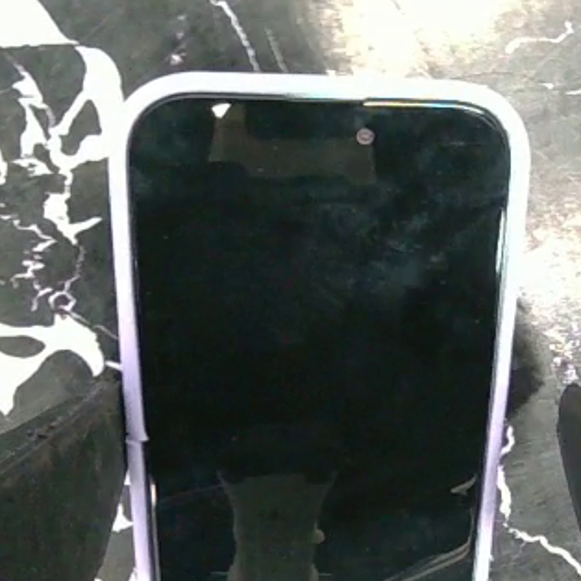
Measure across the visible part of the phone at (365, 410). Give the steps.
Real size ≈ 7.7 cm
Edge pixels: (124, 410), (504, 410)
Size in pixels = 504 - 124 = 380 px
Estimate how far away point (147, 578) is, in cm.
15.3
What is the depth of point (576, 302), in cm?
15.5
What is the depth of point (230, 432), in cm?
14.4
